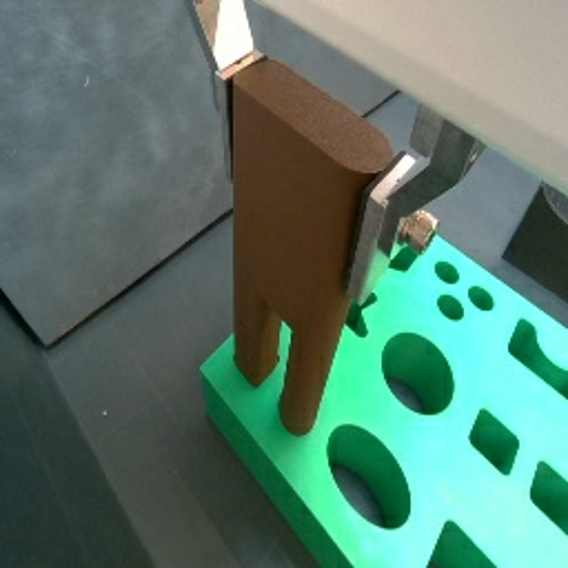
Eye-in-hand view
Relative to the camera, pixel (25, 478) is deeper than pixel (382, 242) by 4.7 centimeters.
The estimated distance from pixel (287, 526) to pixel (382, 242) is 18.8 centimeters.
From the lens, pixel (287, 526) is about 23.9 centimeters away.
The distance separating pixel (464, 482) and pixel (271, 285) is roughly 15.7 centimeters.
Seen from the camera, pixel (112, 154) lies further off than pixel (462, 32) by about 26.3 centimeters.
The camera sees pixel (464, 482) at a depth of 21.4 centimeters.
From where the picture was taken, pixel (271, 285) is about 16.7 centimeters away.
